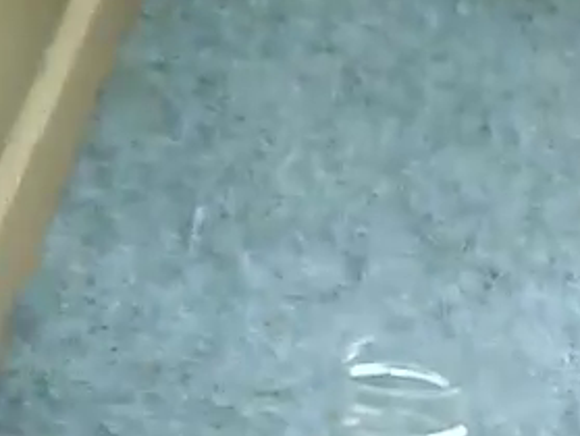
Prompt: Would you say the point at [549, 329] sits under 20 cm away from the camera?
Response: no

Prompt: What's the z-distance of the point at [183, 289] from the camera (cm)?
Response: 24.0 cm

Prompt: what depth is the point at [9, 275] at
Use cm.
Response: 22.0 cm

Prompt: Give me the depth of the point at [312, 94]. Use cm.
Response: 27.1 cm

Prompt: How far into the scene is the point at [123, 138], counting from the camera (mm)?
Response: 258 mm

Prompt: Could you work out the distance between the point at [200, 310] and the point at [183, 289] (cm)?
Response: 0.7 cm

